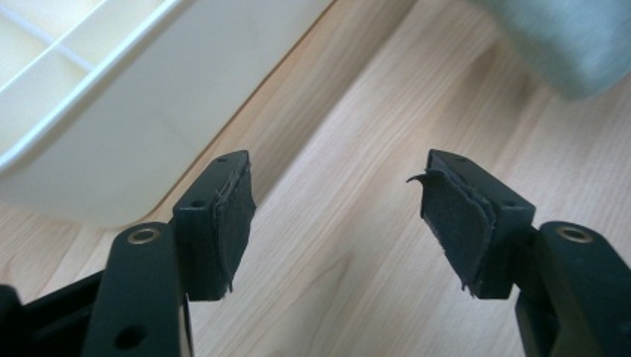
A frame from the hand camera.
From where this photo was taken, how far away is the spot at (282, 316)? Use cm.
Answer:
13.9
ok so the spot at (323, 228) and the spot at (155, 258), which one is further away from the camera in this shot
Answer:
spot at (323, 228)
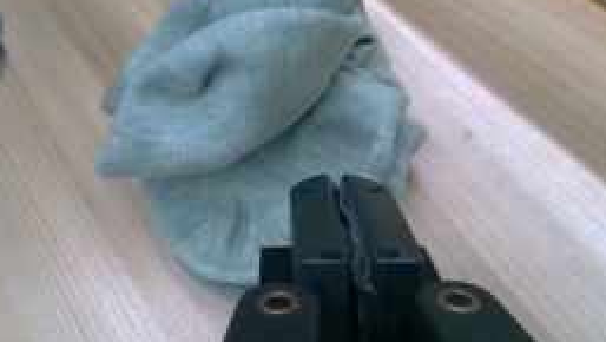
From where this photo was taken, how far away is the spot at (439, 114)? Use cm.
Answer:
15.5
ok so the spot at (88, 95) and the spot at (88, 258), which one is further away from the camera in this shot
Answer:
spot at (88, 95)
